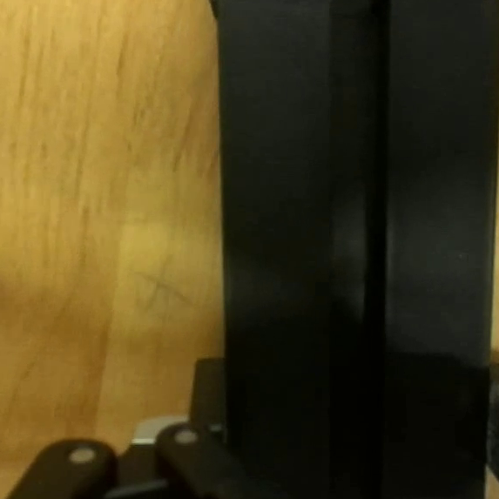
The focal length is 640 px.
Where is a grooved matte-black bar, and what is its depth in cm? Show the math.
Pixel: (446, 23)
Endpoints: (386, 258), (492, 262)
Apparent size = sqrt((492 - 386)^2 + (262 - 258)^2) = 106 px
Actual size: about 2.3 cm
Depth = focal length * actual size / apparent size = 640 * 2.3 / 106 = 13.9 cm
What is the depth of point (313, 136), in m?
0.135
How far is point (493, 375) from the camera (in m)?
0.152
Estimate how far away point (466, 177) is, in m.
0.138
